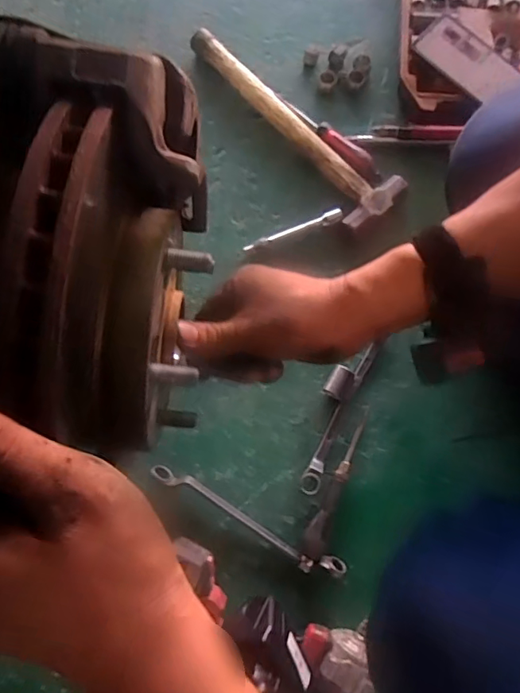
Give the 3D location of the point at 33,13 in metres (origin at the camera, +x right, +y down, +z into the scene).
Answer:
(-0.355, -0.522, 0.787)

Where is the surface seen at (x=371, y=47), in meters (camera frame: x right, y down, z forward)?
(0.173, -0.465, 0.779)

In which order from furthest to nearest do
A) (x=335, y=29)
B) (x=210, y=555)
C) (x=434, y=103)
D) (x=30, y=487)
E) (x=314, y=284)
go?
(x=335, y=29), (x=434, y=103), (x=210, y=555), (x=314, y=284), (x=30, y=487)

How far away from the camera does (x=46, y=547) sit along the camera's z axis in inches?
6.58

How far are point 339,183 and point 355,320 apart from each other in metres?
0.418

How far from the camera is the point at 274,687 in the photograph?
233 mm

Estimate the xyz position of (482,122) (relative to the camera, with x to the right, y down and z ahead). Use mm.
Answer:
(158, -159, 356)

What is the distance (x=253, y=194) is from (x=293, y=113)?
0.418 feet

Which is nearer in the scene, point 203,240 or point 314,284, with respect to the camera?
point 314,284

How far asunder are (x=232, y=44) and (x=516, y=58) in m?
0.415

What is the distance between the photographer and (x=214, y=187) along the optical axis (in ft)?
2.381

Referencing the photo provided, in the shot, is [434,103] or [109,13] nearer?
[434,103]

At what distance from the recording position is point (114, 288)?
253 millimetres

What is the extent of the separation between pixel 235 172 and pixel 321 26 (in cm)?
28.6

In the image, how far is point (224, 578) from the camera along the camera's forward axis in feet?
2.003

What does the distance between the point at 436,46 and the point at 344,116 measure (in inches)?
5.81

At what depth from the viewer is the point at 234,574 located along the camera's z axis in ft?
2.000

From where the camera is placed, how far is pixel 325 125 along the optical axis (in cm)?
71.3

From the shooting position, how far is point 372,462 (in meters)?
0.643

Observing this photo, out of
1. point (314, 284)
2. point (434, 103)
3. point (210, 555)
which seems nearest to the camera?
point (314, 284)

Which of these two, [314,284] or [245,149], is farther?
[245,149]

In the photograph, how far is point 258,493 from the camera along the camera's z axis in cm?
63.5

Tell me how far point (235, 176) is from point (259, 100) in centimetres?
11.2
